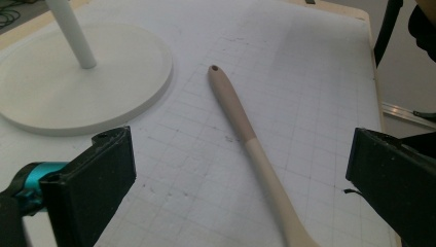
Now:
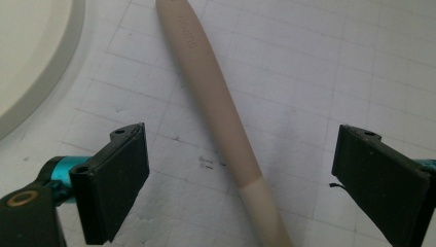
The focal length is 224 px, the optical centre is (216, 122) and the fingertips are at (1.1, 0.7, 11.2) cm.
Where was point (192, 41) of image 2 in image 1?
[225, 85]
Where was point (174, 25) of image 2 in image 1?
[217, 79]
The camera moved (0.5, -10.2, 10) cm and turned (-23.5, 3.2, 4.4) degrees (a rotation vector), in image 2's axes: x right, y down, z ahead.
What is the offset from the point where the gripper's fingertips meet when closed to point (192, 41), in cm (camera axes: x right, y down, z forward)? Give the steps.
Same point in image 1: (225, 85)
Lens distortion: small
Without the rotation = (225, 85) rotated by (23.5, -3.2, -4.4) degrees = (205, -23)
Parallax in y = -23 - 41 = -64 px
Pixels from centre = -23 - 122 = -145 px
Depth = (focal length × move down - pixels from centre × move ahead) / parallax = (224 × (-10.2) - (-145) × 10) / (-64) = (-2284.8 - (-1450)) / (-64) = -834.8 / (-64) = 13.0 cm
Right of the camera = (x - centre x) × depth / focal length = (192 - 216) × 13.0 / 224 = -1.4 cm
Down from the camera = (y - centre y) × depth / focal length = (41 - 122) × 13.0 / 224 = -4.7 cm
Offset = (right, down, depth) - fingertips = (-1.4, -4.7, 13.0) - (1.1, 0.7, 11.2) = (-2.5, -5.4, 1.8) cm
Between the fingers? no
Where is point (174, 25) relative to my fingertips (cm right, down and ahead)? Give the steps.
Same point in image 1: (217, 79)
Lens distortion: small
Without the rotation = (217, 79) rotated by (23.5, -3.2, -4.4) degrees = (195, -31)
Parallax in y = -31 - 25 = -56 px
Pixels from centre = -31 - 122 = -153 px
Depth = (focal length × move down - pixels from centre × move ahead) / parallax = (224 × (-10.2) - (-153) × 10) / (-56) = (-2284.8 - (-1530)) / (-56) = -754.8 / (-56) = 13.5 cm
Right of the camera = (x - centre x) × depth / focal length = (174 - 216) × 13.5 / 224 = -2.5 cm
Down from the camera = (y - centre y) × depth / focal length = (25 - 122) × 13.5 / 224 = -5.8 cm
Offset = (right, down, depth) - fingertips = (-2.5, -5.8, 13.5) - (1.1, 0.7, 11.2) = (-3.6, -6.5, 2.3) cm
Between the fingers? no
